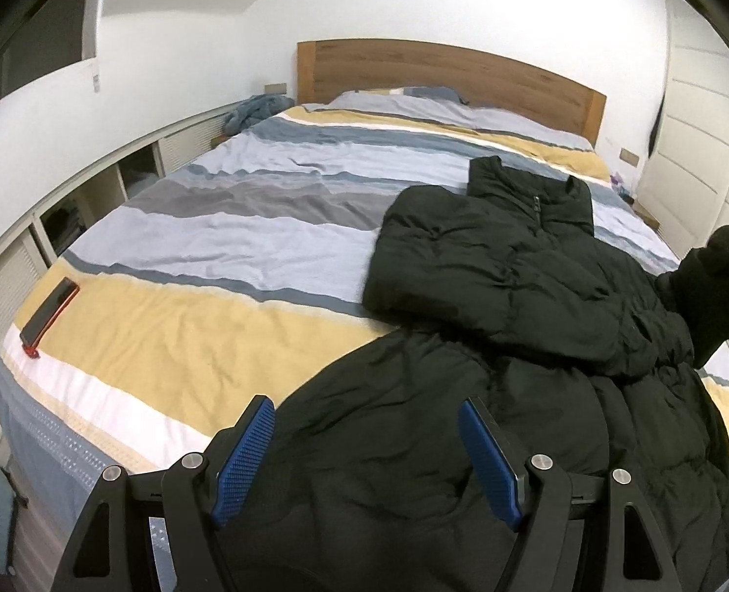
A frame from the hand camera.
From the camera, the blue cloth located at (257, 111) is more distant than the spot at (303, 341) by 1095 mm.
In this image, the depth of the spot at (245, 222) is roughly 478 mm.
The scene depth at the striped bed located at (243, 241) is 437 mm.
